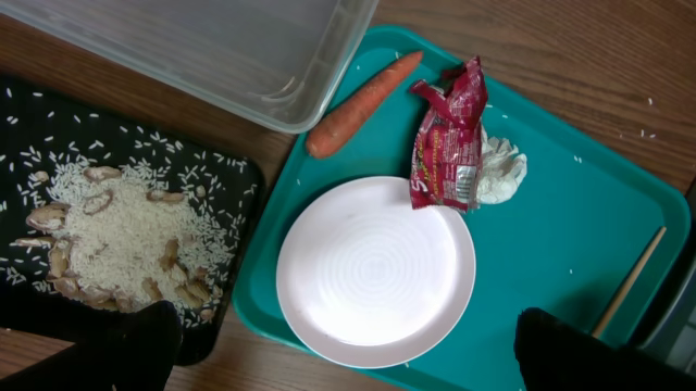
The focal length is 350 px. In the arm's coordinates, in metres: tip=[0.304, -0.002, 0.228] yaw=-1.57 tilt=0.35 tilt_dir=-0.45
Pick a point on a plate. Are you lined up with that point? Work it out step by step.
Plate: pixel (377, 260)
Going straight down, the gripper lands at: (308, 196)
Offset right in the picture: about 0.065 m
Offset up in the picture: about -0.061 m
Picture right, in the arm's axes = (cos(yaw), sin(yaw)) = (cos(-1.57), sin(-1.57)) = (0.001, -1.000)
Picture up, in the arm's axes = (-sin(yaw), cos(yaw)) = (1.000, 0.001)
Move = offset right * picture right + offset up * picture up = 0.065 * (0.001, -1.000) + (-0.061) * (1.000, 0.001) = (-0.061, -0.065) m
New position = tip + move = (0.304, -0.002) + (-0.061, -0.065) = (0.243, -0.067) m
Length of the move = sqrt((-0.061)^2 + (-0.065)^2) = 0.089 m
Lined up (within 0.02 m)? 0.089 >= 0.02, so no
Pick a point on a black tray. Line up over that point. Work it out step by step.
Black tray: pixel (37, 313)
Going straight down, the gripper lands at: (308, 196)
Offset right in the picture: about -0.229 m
Offset up in the picture: about -0.095 m
Picture right, in the arm's axes = (cos(yaw), sin(yaw)) = (cos(-1.57), sin(-1.57)) = (0.001, -1.000)
Picture up, in the arm's axes = (-sin(yaw), cos(yaw)) = (1.000, 0.001)
Move = offset right * picture right + offset up * picture up = -0.229 * (0.001, -1.000) + (-0.095) * (1.000, 0.001) = (-0.095, 0.229) m
New position = tip + move = (0.304, -0.002) + (-0.095, 0.229) = (0.209, 0.227) m
Length of the move = sqrt((-0.095)^2 + 0.229^2) = 0.248 m
Lined up before moving (within 0.02 m)? 0.248 >= 0.02, so no
